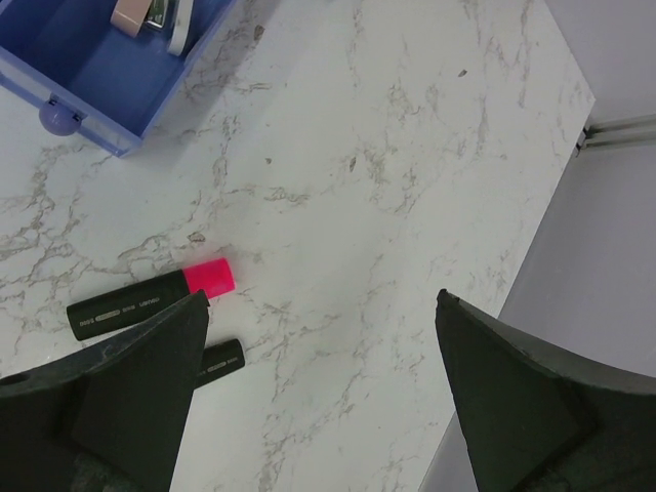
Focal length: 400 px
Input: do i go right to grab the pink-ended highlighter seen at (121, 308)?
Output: no
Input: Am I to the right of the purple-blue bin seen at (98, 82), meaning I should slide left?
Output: yes
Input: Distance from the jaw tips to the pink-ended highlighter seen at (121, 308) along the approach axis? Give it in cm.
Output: Something like 5.7cm.
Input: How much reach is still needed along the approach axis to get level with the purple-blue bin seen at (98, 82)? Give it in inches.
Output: 6.3in or so.
